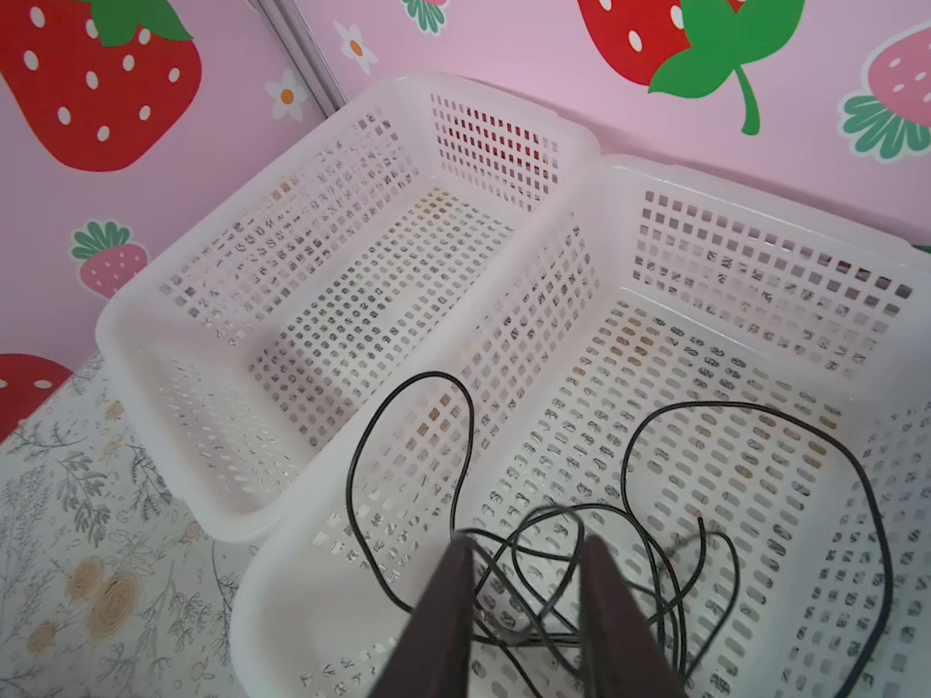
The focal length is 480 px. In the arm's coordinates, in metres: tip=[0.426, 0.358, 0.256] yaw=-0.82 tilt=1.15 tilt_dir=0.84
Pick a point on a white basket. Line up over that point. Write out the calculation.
White basket: pixel (267, 322)
Where the gripper would land: (596, 653)
Gap right in the image ~ -0.288 m
Gap up in the image ~ 0.247 m
Image right, in the arm's axes = (cos(yaw), sin(yaw)) = (cos(-0.82), sin(-0.82)) = (0.682, -0.731)
Image up, in the arm's axes = (-sin(yaw), cos(yaw)) = (0.731, 0.682)
Move = gap right * image right + gap up * image up = -0.288 * (0.682, -0.731) + 0.247 * (0.731, 0.682) = (-0.016, 0.379) m
New position = tip + move = (0.426, 0.358) + (-0.016, 0.379) = (0.410, 0.737) m
Distance to move = sqrt((-0.016)**2 + 0.379**2) = 0.379 m
Lined up before moving (within 0.02 m)? 0.379 >= 0.02, so no
